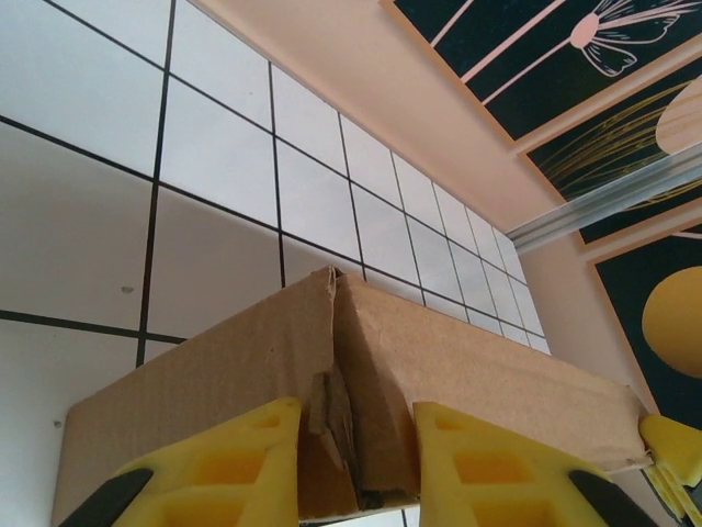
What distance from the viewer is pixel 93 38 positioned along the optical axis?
27.6cm

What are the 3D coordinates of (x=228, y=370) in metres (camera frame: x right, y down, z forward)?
(-0.032, 0.028, 0.115)

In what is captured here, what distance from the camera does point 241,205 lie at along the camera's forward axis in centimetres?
31.7

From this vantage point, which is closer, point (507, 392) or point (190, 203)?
point (507, 392)

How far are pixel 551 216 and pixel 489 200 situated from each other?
164mm

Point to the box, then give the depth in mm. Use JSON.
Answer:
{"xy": [494, 373], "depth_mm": 143}

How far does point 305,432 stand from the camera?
88mm

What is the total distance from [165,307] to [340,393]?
179 millimetres

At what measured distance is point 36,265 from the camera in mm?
199

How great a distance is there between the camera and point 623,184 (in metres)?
0.776

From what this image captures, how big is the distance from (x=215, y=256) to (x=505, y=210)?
26.10 inches

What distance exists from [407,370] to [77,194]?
0.208 meters

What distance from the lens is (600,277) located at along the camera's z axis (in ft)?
2.585

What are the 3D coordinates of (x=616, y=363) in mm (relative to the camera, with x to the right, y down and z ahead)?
(456, 167, 732)

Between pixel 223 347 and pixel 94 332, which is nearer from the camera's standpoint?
pixel 223 347

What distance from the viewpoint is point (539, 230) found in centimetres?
86.2

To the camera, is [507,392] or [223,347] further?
[507,392]

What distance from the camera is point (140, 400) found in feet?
0.468
